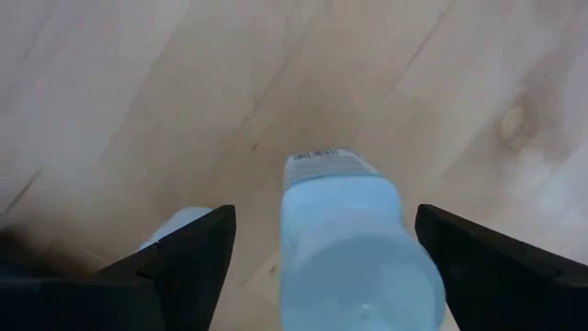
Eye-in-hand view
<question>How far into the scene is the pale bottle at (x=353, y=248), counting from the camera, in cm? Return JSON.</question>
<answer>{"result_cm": 6.3}</answer>
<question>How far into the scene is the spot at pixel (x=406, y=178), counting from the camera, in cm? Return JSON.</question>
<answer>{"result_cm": 14.8}</answer>
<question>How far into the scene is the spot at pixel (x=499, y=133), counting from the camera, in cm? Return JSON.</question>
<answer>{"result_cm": 14.3}</answer>
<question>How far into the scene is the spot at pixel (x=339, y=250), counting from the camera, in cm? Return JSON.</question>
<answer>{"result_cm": 6.3}</answer>
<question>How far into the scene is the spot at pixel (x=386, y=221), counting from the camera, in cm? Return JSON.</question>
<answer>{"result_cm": 7.2}</answer>
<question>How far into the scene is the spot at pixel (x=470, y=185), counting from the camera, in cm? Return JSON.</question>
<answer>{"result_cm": 14.9}</answer>
